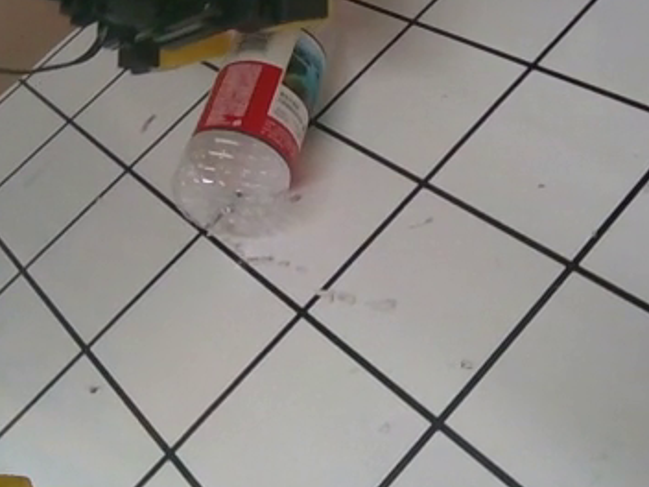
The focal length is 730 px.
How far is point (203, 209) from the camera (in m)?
0.441
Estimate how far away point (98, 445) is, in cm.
39.4
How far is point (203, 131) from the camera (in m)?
0.408
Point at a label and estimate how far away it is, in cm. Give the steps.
Pixel: (266, 87)
Endpoints: (220, 70), (315, 106)
Size in the image = √((315 − 220)² + (106 − 70)²) = 102 px
Real size ≈ 6.0 cm
Distance = focal length × real size ÷ size in the image = 730 × 6.0 ÷ 102 = 42.9 cm
